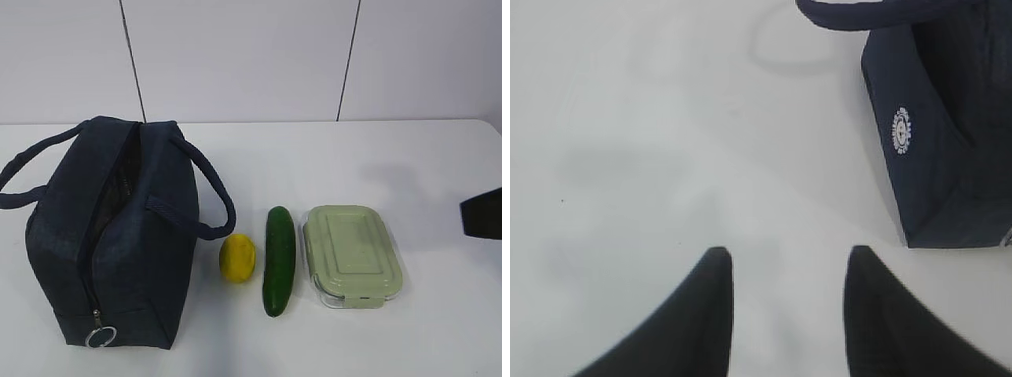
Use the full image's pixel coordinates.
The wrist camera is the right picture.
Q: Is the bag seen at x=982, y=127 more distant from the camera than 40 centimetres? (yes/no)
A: No.
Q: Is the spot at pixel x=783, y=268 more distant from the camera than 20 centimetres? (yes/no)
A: Yes.
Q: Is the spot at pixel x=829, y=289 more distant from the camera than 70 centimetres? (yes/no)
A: No.
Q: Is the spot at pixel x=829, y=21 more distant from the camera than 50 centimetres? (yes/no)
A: No.
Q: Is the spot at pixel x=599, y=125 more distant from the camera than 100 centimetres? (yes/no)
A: No.
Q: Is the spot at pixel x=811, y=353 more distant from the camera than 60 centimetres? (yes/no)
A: No.
